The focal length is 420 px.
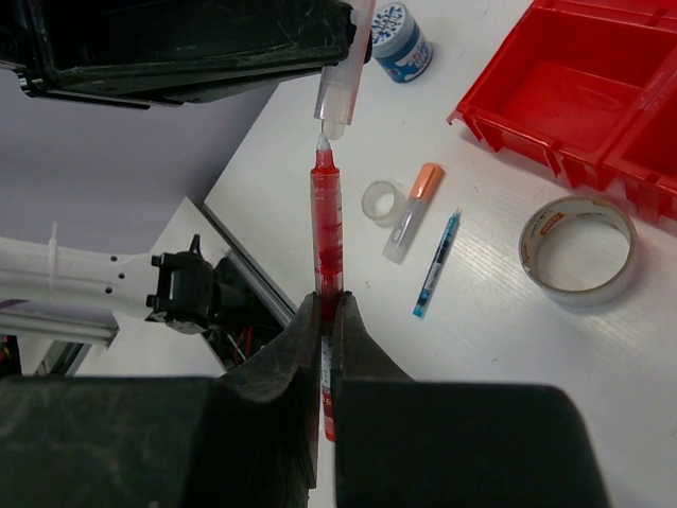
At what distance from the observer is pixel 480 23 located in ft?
1.634

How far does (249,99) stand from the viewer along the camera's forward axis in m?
0.748

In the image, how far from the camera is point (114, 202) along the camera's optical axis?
0.706 metres

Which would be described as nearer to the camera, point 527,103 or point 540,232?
point 540,232

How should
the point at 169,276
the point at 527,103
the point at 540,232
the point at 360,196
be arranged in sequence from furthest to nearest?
the point at 360,196 → the point at 169,276 → the point at 527,103 → the point at 540,232

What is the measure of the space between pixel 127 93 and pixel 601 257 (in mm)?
366

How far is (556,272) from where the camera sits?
14.41 inches

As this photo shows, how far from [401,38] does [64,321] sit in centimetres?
71.3

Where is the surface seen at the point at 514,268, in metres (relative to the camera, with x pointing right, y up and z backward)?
(0.167, -0.014, -0.391)

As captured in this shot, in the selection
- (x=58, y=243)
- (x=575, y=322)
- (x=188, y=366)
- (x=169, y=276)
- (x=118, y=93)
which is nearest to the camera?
(x=118, y=93)

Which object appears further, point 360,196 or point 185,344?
point 185,344

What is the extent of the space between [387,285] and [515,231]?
14.7 cm

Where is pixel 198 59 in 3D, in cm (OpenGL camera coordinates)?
(-3.8, 5.3, -11.3)

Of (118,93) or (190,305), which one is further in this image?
(190,305)

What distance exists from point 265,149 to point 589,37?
47.1cm

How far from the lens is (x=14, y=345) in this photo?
1105 mm

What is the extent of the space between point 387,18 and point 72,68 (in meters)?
0.466

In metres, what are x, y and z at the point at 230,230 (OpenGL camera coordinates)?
(-0.173, 0.038, -0.674)

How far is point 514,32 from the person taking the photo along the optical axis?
413 millimetres

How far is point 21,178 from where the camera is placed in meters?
0.612

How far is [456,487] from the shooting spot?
29 mm

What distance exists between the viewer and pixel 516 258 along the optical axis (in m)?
0.392
